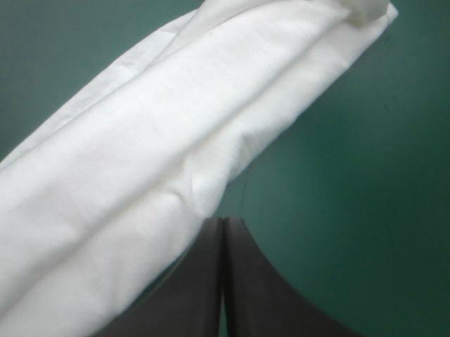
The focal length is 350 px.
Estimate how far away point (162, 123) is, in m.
0.226
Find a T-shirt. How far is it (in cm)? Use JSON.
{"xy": [162, 140], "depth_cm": 22.4}
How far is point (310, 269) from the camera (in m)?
0.243
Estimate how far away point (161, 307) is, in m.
0.067
